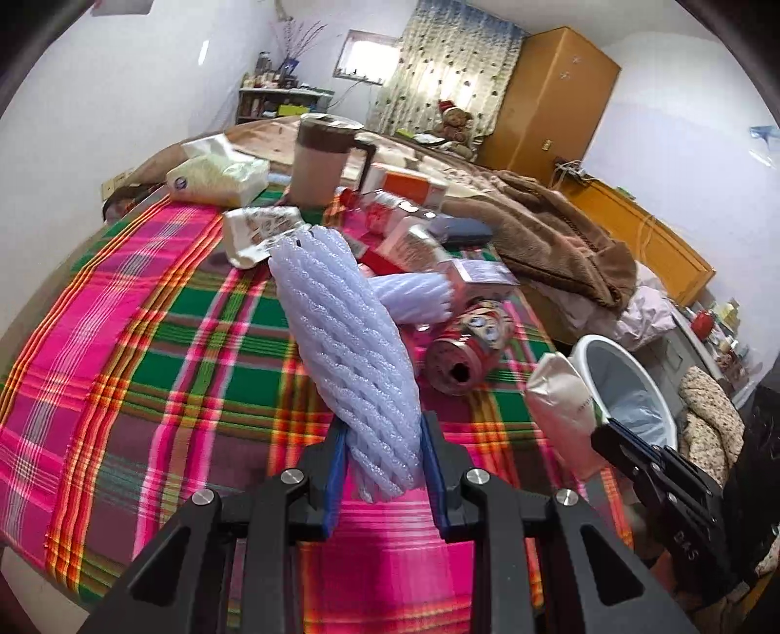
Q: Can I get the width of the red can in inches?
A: 2 inches
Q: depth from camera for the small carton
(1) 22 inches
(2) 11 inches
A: 2
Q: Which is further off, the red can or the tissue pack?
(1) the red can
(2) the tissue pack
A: 2
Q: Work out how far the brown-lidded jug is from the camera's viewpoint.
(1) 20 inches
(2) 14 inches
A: 2
